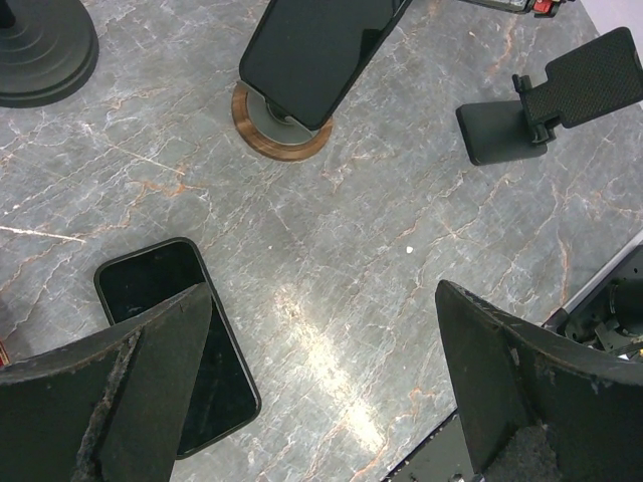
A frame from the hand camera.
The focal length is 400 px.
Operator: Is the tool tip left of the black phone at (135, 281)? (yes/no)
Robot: no
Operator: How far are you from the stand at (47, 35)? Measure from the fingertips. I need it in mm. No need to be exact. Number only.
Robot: 300
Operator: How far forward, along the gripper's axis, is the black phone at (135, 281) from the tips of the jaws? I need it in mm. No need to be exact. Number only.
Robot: 79
